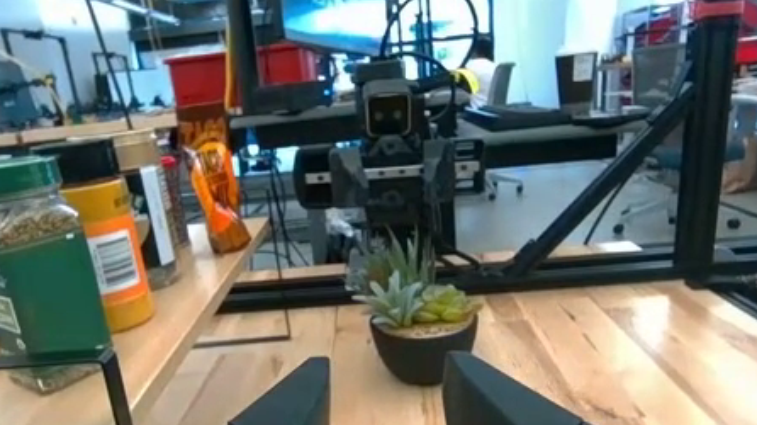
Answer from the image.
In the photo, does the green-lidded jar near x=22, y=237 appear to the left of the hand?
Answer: Yes.
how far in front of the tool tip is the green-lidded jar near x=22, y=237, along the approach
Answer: 13.7 centimeters.
